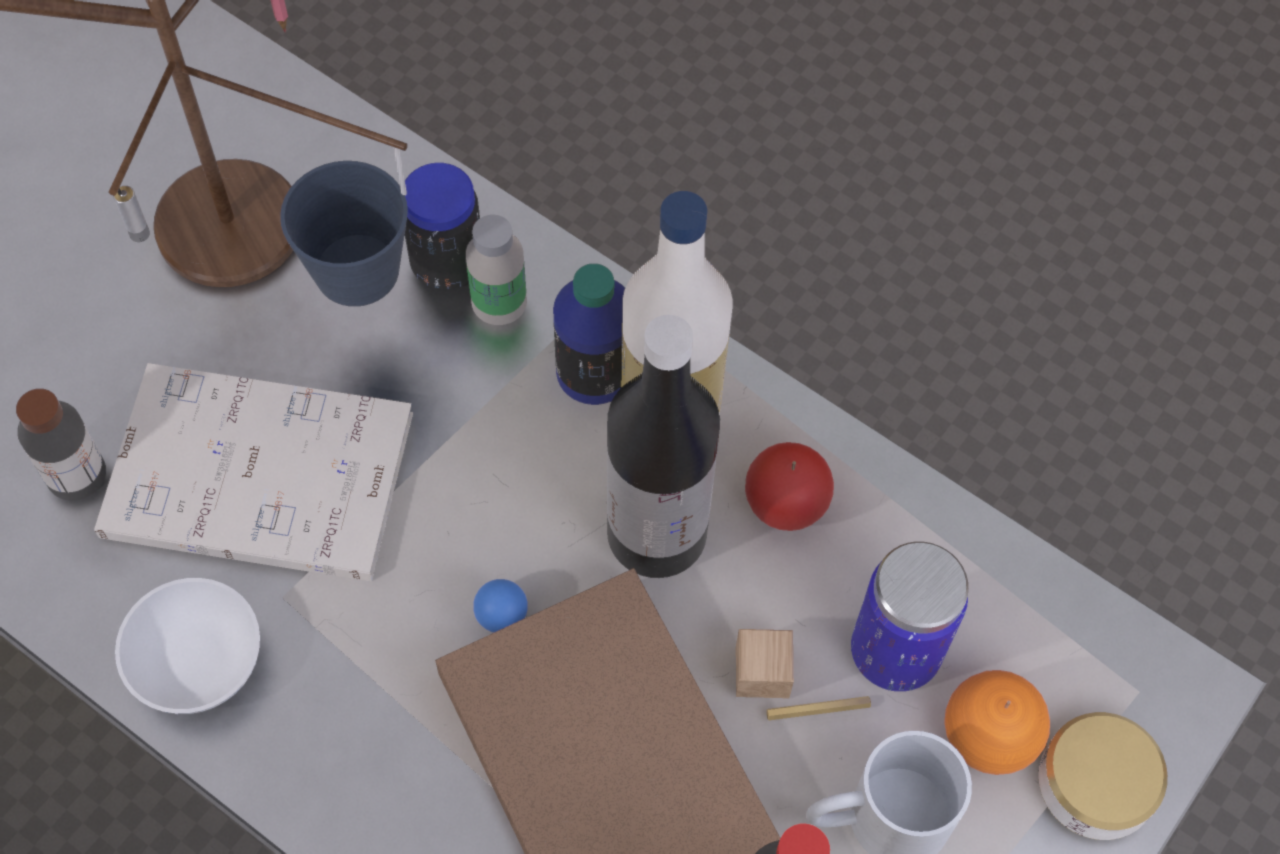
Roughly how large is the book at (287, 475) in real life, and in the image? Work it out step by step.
Actual size ≈ 21.3 cm
Endpoints: (120, 449), (393, 492)
Size in pixels = √((393 - 120)² + (492 - 449)²) = 276 px
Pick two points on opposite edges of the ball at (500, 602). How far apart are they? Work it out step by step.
Actual size ≈ 3.8 cm
Endpoints: (475, 614), (523, 592)
Size in pixels = √((523 - 475)² + (614 - 592)²) = 53 px
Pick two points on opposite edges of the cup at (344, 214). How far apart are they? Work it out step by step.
Actual size ≈ 10.3 cm
Endpoints: (314, 169), (392, 287)
Size in pixels = √((392 - 314)² + (287 - 169)²) = 141 px
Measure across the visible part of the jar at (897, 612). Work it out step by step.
Actual size ≈ 6.5 cm
Endpoints: (863, 601), (955, 631)
Size in pixels = √((955 - 863)² + (631 - 601)²) = 97 px
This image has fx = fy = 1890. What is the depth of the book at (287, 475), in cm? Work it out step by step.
Depth = focal length × actual size / size in pixels = 1890 × 21.3 / 276 = 145.9 cm
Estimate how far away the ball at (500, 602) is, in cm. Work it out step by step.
Depth = focal length × actual size / size in pixels = 1890 × 3.8 / 53 = 135.5 cm
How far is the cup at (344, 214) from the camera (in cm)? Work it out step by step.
Depth = focal length × actual size / size in pixels = 1890 × 10.3 / 141 = 138.1 cm
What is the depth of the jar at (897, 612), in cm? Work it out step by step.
Depth = focal length × actual size / size in pixels = 1890 × 6.5 / 97 = 126.6 cm
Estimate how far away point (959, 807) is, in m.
1.283
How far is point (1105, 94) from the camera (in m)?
2.556
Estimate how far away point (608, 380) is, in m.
1.449
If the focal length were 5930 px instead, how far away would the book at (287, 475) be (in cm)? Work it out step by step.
Depth = focal length × actual size / size in pixels = 5930 × 21.3 / 276 = 457.6 cm
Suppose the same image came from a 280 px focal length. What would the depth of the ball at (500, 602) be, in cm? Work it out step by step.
Depth = focal length × actual size / size in pixels = 280 × 3.8 / 53 = 20.1 cm
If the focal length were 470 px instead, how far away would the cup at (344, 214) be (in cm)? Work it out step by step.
Depth = focal length × actual size / size in pixels = 470 × 10.3 / 141 = 34.3 cm
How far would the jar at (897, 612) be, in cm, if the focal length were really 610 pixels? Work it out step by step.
Depth = focal length × actual size / size in pixels = 610 × 6.5 / 97 = 40.9 cm
